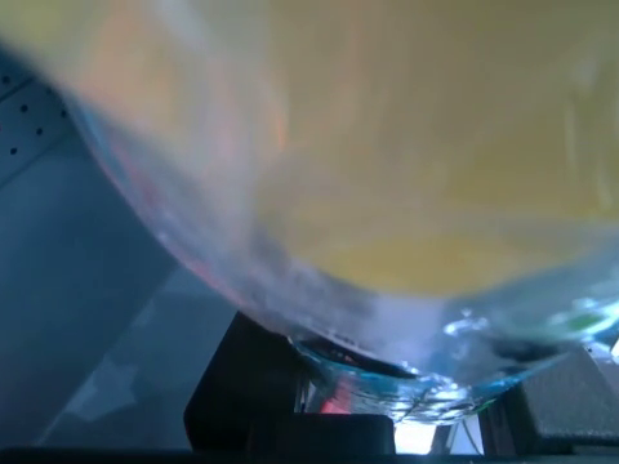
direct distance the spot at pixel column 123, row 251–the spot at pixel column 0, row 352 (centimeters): 9
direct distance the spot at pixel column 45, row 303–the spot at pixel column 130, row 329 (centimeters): 6
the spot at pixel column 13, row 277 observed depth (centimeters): 30
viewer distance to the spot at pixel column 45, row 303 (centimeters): 29
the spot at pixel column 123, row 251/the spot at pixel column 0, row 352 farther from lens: spot at pixel column 123, row 251
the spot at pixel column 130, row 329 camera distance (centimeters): 29
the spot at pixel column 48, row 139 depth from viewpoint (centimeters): 35
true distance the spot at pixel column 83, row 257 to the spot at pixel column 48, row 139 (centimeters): 11
